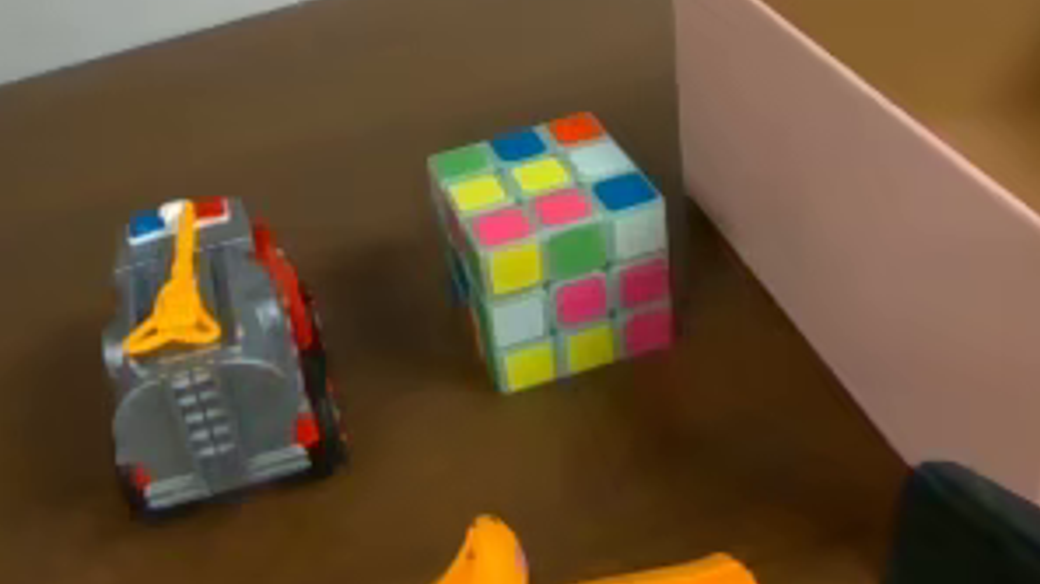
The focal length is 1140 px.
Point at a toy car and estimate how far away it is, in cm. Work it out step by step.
Pixel: (225, 407)
Edges: (175, 205), (238, 489)
Size in the image = √((238 - 175)² + (489 - 205)²) = 291 px
Physical size ≈ 8.2 cm
Distance = focal length × physical size / size in the image = 1140 × 8.2 / 291 = 32.1 cm
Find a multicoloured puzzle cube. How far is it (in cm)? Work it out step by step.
Pixel: (544, 197)
Edges: (526, 130), (594, 366)
Size in the image = √((594 - 526)² + (366 - 130)²) = 246 px
Physical size ≈ 7.6 cm
Distance = focal length × physical size / size in the image = 1140 × 7.6 / 246 = 35.2 cm
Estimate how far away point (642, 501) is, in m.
0.303
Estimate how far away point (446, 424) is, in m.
0.342
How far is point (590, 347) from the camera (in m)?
0.345
